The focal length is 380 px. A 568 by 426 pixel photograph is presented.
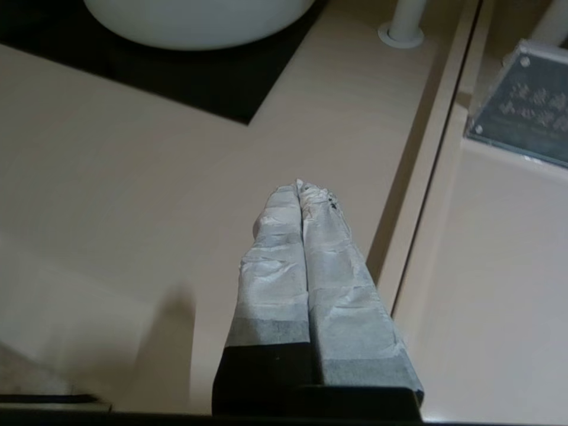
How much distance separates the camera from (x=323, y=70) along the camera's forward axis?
434 millimetres

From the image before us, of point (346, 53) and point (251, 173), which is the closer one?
point (251, 173)

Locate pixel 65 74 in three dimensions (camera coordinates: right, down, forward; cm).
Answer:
(-24.2, -15.3, 40.6)

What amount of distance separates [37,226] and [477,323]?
0.36m

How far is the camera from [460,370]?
271 millimetres

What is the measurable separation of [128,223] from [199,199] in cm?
6.5

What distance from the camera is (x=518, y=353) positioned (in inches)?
10.96

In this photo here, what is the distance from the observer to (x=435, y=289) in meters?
0.30

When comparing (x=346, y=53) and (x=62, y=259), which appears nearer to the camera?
(x=62, y=259)

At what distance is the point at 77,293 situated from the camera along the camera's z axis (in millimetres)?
289

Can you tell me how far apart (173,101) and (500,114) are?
0.32 meters

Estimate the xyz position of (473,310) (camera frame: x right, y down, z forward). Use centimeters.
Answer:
(14.4, 7.5, 29.4)

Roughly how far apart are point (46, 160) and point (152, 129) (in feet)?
0.34

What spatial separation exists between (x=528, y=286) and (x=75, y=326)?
13.84 inches

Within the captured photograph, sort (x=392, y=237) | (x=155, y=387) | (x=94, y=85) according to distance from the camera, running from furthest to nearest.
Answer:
1. (x=94, y=85)
2. (x=392, y=237)
3. (x=155, y=387)

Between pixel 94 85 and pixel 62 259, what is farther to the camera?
pixel 94 85

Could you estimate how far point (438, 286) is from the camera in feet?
0.99

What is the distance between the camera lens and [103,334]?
273 mm

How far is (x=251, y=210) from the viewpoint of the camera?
33.6 centimetres

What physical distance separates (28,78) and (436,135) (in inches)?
17.02

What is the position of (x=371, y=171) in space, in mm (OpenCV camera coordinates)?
(81, -38, 361)

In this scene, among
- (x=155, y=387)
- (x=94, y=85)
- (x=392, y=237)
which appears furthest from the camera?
(x=94, y=85)

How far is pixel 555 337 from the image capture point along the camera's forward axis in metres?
0.28
